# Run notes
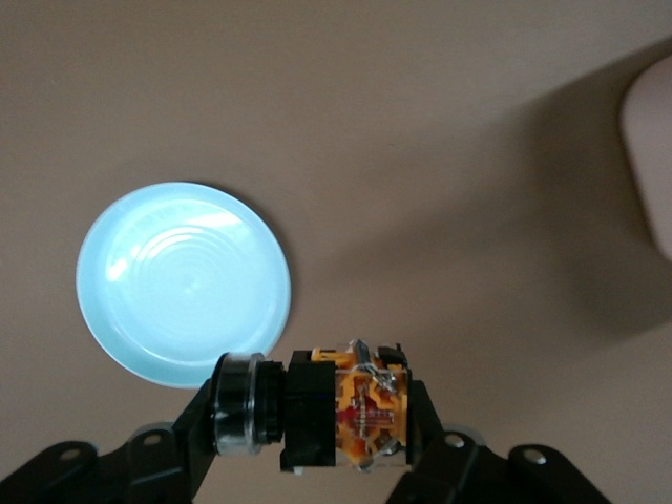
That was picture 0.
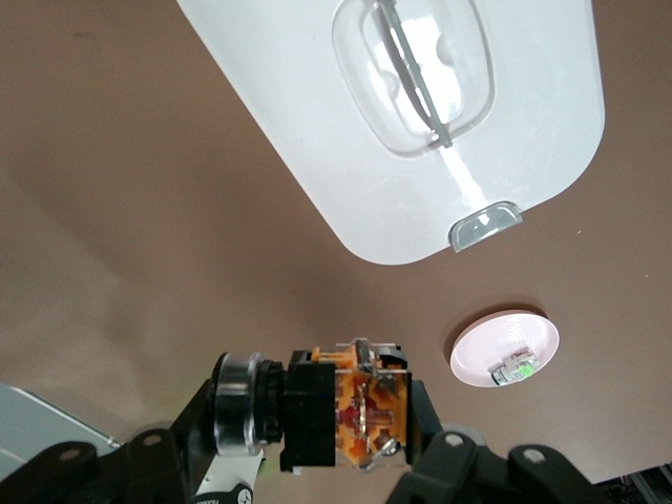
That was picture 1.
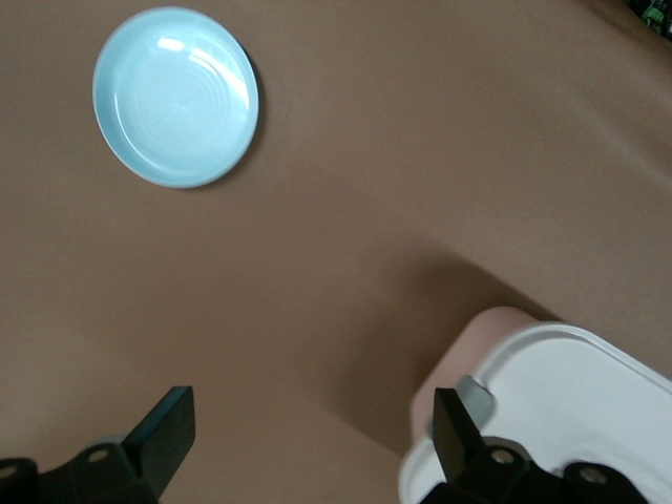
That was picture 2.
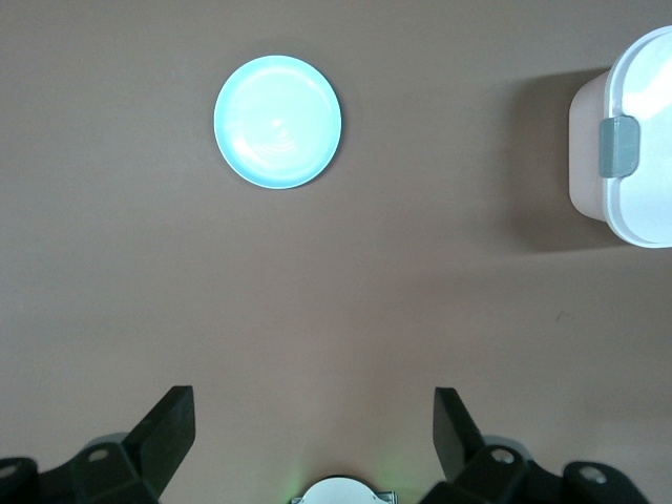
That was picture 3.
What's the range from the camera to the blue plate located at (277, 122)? 23.5 inches
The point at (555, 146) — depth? 23.4 inches
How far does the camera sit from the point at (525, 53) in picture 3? 22.5 inches
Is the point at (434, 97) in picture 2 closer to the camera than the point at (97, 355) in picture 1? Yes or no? Yes
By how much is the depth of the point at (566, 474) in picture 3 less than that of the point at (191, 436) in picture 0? 0.9 inches
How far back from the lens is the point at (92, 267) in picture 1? 21.5 inches
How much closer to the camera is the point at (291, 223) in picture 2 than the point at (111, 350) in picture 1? 6.5 inches
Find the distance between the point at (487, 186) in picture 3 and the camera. 24.0 inches
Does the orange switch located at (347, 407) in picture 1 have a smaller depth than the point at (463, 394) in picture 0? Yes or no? Yes
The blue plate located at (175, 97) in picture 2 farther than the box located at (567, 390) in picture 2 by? 4.7 inches
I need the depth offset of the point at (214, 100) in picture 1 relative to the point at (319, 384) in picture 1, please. 11.8 inches
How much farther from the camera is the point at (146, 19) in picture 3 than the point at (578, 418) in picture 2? 9.5 inches
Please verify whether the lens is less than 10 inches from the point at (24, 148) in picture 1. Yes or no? No
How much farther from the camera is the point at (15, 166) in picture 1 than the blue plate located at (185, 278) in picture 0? 3.6 inches
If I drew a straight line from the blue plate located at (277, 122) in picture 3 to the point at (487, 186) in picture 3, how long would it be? 12.9 inches
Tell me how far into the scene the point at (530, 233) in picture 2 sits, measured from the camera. 18.3 inches
